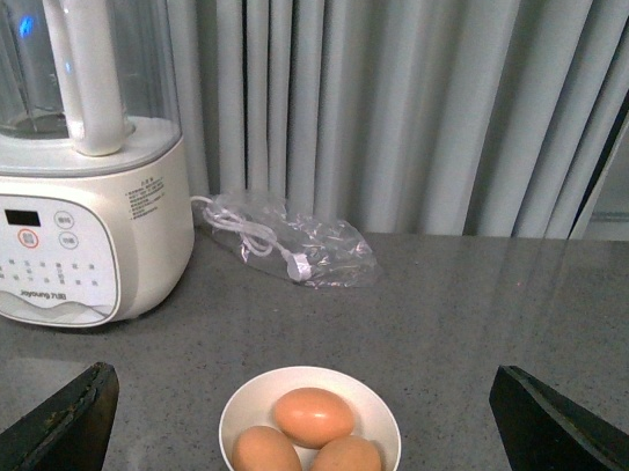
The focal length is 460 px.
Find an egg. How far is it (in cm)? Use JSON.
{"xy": [313, 416], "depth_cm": 32.1}
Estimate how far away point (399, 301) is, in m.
0.52
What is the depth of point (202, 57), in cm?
56.9
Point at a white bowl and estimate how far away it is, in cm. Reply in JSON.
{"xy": [247, 410], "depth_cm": 33.3}
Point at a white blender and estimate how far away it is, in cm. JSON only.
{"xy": [71, 211], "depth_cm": 37.4}
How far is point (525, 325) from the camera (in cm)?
48.0
